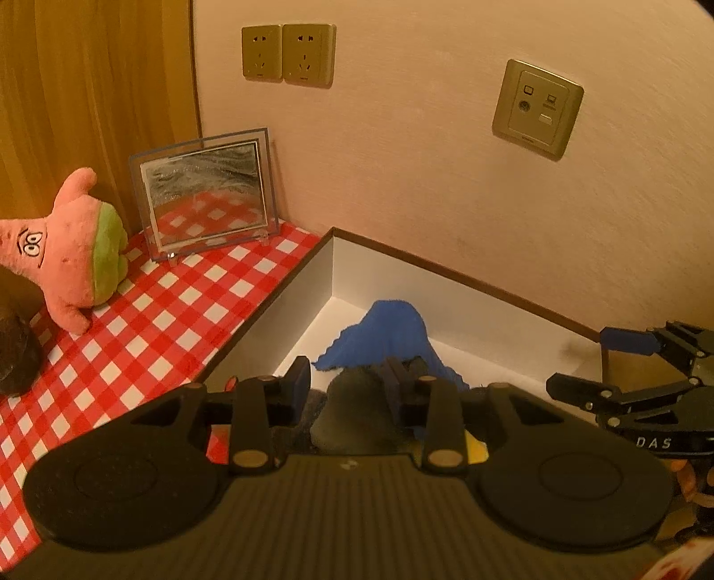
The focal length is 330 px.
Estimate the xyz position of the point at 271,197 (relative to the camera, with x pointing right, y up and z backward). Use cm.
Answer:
(-12.2, 13.4, -49.2)

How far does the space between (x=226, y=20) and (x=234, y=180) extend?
10.77 inches

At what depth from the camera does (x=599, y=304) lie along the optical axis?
13.41 inches

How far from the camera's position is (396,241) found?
47.4cm

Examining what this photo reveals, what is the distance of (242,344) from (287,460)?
230 mm

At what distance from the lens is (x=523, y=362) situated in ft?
1.159

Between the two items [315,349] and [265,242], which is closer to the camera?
[315,349]

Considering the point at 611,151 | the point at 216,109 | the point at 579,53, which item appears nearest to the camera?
the point at 579,53

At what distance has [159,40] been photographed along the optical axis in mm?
367

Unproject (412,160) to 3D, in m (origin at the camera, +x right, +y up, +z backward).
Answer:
(0.077, 0.152, -0.384)

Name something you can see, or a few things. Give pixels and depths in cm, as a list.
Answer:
- checkered table (147, 321): 39.2 cm

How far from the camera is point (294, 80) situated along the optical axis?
0.391m

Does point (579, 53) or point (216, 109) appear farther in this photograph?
point (216, 109)

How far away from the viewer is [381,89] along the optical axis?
1.133ft

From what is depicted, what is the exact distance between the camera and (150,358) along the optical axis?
1.164 ft

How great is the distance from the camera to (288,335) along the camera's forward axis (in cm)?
35.8

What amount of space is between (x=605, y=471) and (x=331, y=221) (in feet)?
1.649

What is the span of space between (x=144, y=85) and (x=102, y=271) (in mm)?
312
